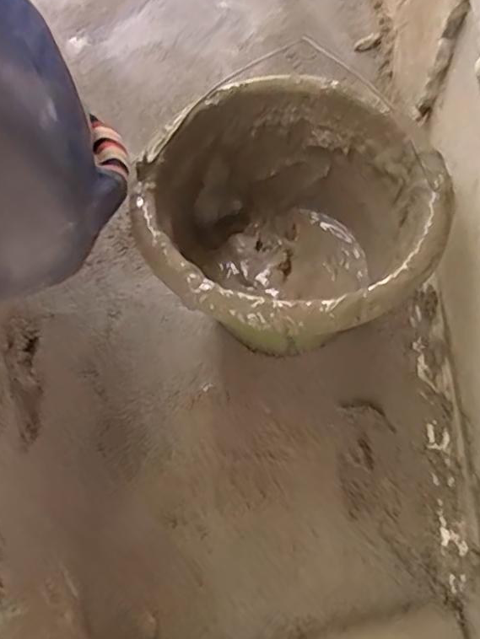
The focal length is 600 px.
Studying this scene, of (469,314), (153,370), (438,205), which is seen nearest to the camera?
(438,205)

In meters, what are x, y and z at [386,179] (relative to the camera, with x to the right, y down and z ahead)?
(0.132, -0.126, 0.530)

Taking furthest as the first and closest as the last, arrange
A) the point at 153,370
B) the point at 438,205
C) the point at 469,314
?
the point at 153,370
the point at 469,314
the point at 438,205

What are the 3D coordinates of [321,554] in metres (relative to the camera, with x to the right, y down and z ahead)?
(0.067, 0.191, 0.492)

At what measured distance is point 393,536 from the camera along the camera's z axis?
0.50 meters

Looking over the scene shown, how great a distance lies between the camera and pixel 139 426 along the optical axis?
0.55 metres

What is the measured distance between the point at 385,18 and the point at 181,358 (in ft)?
1.82

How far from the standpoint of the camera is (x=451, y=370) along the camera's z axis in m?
0.56

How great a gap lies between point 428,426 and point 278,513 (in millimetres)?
156

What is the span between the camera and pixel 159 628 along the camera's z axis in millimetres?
476

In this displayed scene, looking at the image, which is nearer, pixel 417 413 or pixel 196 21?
pixel 417 413

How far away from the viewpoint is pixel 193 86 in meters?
0.77

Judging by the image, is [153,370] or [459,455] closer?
[459,455]

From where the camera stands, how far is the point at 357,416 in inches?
21.46

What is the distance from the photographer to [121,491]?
52.5 cm

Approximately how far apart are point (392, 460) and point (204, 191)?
29.8cm

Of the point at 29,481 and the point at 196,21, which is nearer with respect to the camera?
the point at 29,481

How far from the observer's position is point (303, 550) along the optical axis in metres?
0.49

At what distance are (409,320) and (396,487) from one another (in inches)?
6.50

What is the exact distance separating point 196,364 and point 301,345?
0.334 feet

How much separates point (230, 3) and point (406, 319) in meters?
0.55

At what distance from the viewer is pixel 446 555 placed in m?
0.49

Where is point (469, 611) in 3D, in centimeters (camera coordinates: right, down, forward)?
(17.9, 22.8, 46.9)
